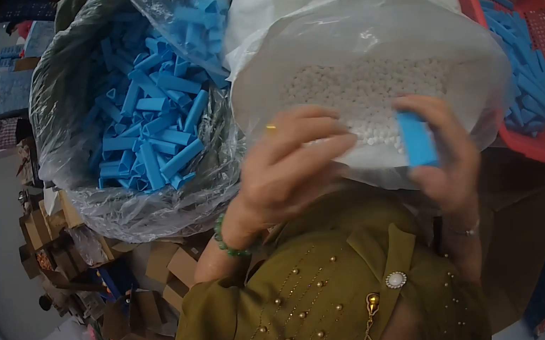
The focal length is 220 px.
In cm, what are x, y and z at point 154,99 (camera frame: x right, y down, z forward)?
(-22.5, -13.9, 35.7)

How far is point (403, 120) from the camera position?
17.6cm

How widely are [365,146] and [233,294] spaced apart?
264 millimetres

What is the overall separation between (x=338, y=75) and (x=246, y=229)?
0.850 feet

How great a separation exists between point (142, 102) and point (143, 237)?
0.919 ft

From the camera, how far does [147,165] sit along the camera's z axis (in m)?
0.357

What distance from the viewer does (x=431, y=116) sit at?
13.7 cm

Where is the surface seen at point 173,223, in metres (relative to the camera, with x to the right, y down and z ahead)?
(-0.203, 0.105, 0.400)

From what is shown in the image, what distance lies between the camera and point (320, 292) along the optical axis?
17.3 centimetres

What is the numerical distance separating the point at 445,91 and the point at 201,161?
43.4 cm

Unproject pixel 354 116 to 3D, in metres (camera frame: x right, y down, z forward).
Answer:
(0.124, -0.084, 0.309)

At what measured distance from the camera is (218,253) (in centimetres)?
26.4

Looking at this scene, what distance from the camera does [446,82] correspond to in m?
0.234

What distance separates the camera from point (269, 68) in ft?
0.857

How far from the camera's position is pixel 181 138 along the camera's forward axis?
375mm

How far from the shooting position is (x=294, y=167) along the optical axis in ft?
0.501
